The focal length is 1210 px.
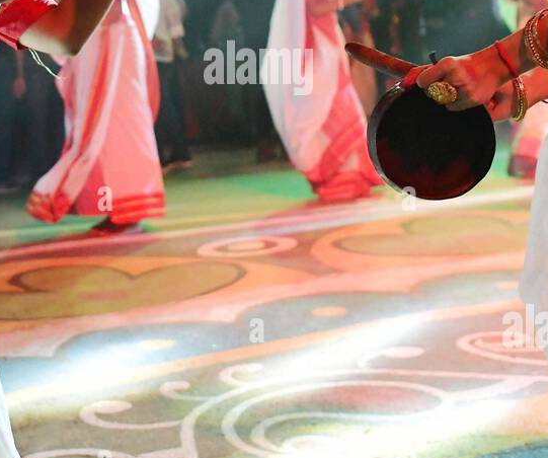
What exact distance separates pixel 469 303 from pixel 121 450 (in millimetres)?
1670

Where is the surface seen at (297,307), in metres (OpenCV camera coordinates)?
(0.08, 0.28, 4.43)

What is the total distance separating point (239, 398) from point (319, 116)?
12.7 feet

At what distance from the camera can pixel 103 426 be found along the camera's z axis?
3.24m

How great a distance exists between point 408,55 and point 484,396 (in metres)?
6.46

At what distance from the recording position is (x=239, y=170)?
890cm

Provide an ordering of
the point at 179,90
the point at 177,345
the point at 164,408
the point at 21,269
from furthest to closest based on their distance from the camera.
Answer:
the point at 179,90
the point at 21,269
the point at 177,345
the point at 164,408

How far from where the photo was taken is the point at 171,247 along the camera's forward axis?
582cm

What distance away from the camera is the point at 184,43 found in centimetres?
962

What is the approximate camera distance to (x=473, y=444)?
2884mm

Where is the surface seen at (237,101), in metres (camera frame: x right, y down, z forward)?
(-0.30, -1.04, 9.87)

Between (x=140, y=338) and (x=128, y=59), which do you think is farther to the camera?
(x=128, y=59)

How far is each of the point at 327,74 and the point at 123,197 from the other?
1.57 metres

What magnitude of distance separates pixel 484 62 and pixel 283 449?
4.79ft

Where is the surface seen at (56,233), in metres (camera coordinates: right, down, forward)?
(-1.18, 0.02, 6.57)

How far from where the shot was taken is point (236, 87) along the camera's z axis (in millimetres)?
9823

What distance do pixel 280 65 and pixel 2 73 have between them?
2947mm

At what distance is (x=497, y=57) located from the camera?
1.75 m

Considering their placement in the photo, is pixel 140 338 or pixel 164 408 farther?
pixel 140 338

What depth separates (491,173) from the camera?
24.8ft

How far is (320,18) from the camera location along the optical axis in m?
7.26

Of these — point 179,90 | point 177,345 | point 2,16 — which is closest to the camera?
point 2,16
